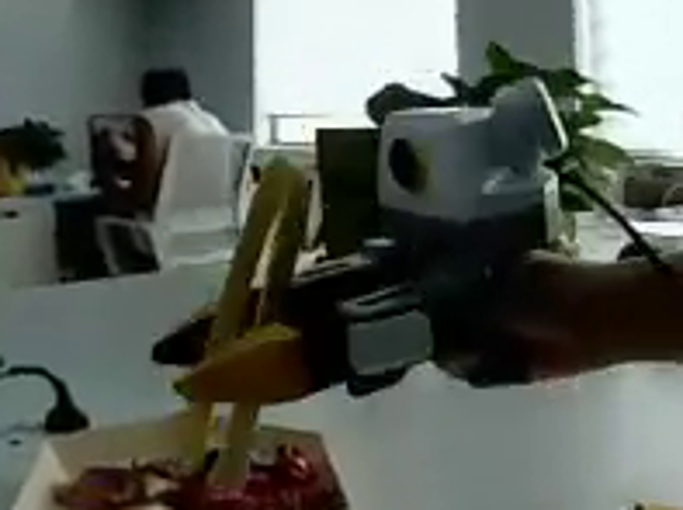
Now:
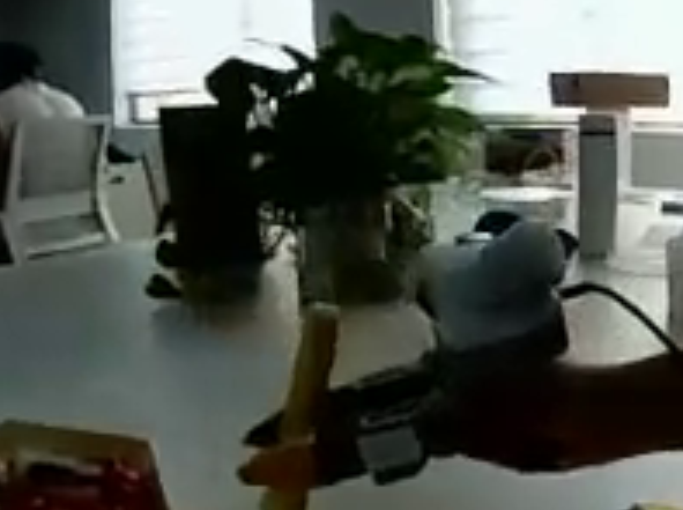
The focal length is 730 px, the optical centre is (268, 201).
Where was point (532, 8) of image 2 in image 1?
[669, 44]
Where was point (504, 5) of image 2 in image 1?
[642, 39]
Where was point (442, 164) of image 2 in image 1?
[587, 196]
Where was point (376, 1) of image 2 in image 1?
[519, 32]
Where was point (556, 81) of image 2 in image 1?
out of view
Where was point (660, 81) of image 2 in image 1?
out of view
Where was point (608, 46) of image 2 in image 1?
out of view
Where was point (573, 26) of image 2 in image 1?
out of view
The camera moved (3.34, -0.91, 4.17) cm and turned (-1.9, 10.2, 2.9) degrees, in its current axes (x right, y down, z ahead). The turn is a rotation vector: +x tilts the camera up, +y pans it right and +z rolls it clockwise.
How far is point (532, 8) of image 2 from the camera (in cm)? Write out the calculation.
Match in image 1: (669, 44)
Lens distortion: too large to triangulate
Estimated depth ~ 234.5 cm
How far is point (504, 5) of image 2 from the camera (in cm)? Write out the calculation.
Match in image 1: (642, 39)
Lens distortion: too large to triangulate
Estimated depth ~ 242.6 cm
